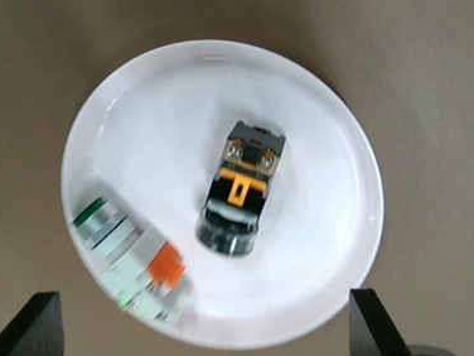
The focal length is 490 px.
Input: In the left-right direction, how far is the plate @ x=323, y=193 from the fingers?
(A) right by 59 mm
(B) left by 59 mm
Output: (A) right by 59 mm
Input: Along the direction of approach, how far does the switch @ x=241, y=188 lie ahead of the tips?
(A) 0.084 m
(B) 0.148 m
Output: (A) 0.084 m
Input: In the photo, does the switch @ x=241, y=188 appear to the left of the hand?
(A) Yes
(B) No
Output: (B) No
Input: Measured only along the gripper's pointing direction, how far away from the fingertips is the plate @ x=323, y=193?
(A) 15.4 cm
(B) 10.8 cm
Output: (B) 10.8 cm
